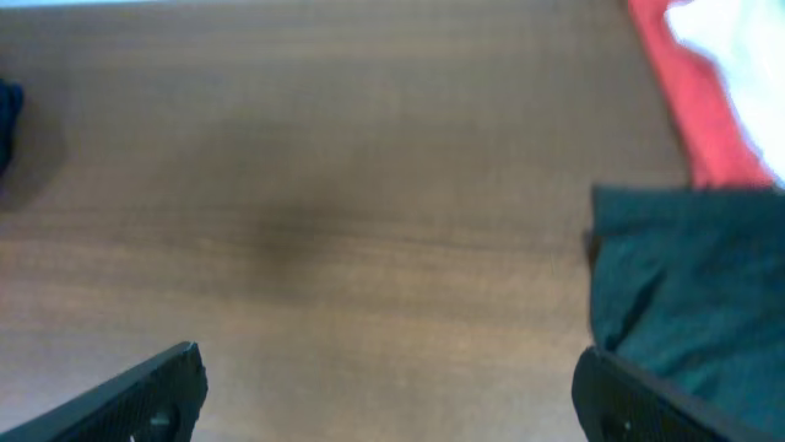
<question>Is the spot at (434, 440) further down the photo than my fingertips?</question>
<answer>Yes.</answer>
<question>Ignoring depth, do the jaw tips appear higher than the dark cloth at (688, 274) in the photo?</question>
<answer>No.</answer>
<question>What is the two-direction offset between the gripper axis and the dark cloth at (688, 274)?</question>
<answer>Right by 0.253 meters, then down by 0.110 meters.</answer>
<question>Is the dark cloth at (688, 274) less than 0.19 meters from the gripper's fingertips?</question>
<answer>No.</answer>
